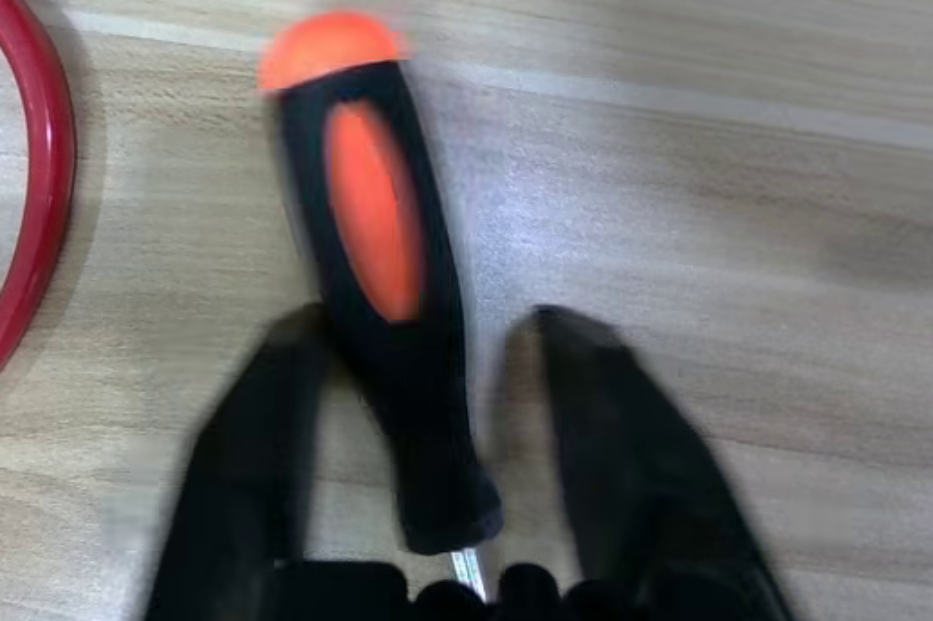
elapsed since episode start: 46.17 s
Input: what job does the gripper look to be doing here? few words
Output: Picking up a screwdriver
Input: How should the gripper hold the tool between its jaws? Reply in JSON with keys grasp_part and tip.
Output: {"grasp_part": "handle", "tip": "center the jaws on the handle and close across its width"}
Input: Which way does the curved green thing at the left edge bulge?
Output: It bulges to the right, but it's red, not green.
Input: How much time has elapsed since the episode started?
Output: 46.17 s have elapsed since the episode started.
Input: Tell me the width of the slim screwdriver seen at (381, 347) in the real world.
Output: 2.0 cm
